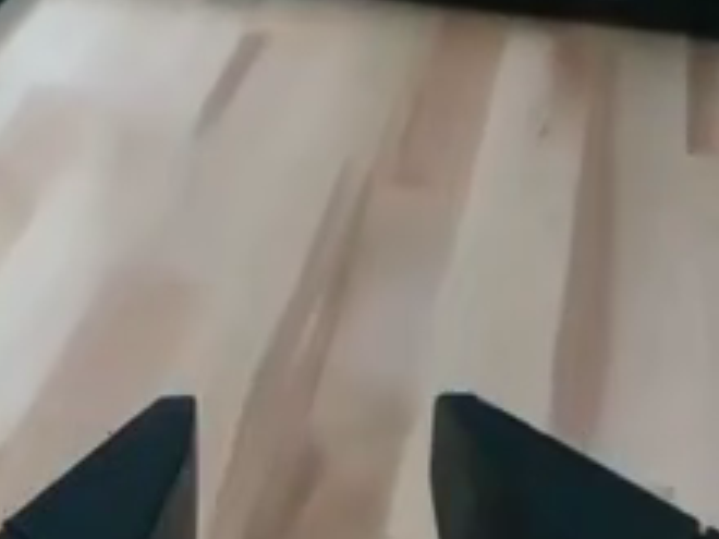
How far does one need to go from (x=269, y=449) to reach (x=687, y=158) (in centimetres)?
23.9

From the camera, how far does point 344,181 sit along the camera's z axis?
1.533 feet

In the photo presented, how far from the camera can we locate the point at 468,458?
94mm

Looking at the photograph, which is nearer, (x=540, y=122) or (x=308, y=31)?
(x=540, y=122)

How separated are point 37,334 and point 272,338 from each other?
91 mm

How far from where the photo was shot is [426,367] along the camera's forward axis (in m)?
0.39

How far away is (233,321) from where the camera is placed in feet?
1.33

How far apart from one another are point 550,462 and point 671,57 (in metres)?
0.49

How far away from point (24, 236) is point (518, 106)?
0.775 ft

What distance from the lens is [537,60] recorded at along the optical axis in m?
0.54

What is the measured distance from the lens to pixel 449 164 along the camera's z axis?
0.48 meters

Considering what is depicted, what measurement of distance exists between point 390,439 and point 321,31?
0.854 feet

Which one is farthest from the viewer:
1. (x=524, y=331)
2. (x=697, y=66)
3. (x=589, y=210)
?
(x=697, y=66)

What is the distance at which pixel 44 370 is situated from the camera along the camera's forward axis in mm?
384

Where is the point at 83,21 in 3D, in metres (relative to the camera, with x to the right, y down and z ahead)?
(-0.149, -0.134, 0.553)

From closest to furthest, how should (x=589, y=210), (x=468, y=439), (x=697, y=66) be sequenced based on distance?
(x=468, y=439) < (x=589, y=210) < (x=697, y=66)

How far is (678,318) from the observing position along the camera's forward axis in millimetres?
417

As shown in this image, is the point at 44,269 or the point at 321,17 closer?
the point at 44,269

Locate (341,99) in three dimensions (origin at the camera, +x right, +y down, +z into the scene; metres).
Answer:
(-0.010, -0.082, 0.511)

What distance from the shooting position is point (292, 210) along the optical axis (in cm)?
45.2

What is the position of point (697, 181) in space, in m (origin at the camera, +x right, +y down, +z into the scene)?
(0.143, -0.038, 0.475)

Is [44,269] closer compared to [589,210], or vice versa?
[44,269]

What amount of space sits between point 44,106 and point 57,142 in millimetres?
31
